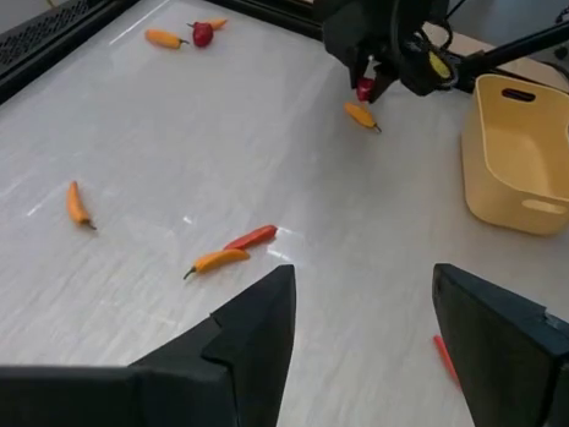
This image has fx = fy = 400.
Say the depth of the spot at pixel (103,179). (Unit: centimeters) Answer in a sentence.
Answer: The depth of the spot at pixel (103,179) is 43.9 cm.
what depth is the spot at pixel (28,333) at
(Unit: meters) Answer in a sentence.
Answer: From the viewpoint of this photo, the spot at pixel (28,333) is 0.341 m away.
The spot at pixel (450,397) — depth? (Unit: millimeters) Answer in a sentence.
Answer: In camera coordinates, the spot at pixel (450,397) has a depth of 335 mm.
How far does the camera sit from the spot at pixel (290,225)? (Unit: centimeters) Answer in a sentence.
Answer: Along the camera's viewing axis, the spot at pixel (290,225) is 42.6 cm out.
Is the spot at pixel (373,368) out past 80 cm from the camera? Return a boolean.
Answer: false
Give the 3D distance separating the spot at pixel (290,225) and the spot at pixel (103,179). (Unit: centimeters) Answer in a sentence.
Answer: Between the spot at pixel (290,225) and the spot at pixel (103,179), the distance is 20.3 cm.
